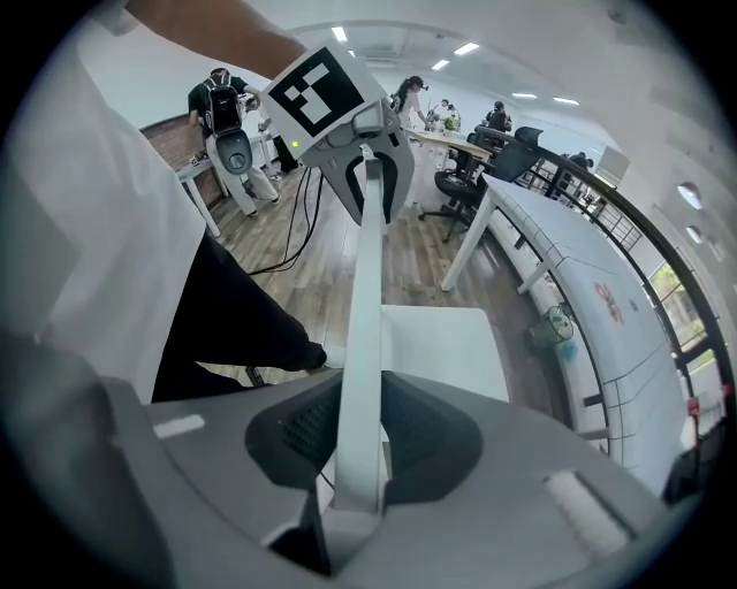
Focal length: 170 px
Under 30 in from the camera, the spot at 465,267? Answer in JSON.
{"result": false}
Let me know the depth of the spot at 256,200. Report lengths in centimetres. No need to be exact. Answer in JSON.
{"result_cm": 204}
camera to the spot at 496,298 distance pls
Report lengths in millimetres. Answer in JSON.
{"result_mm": 1139}
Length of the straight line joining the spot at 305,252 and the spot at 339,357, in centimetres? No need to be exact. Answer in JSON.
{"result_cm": 90}
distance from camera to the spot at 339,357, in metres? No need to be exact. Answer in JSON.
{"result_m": 0.90}
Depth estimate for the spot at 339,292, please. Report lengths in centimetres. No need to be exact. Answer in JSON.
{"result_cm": 115}
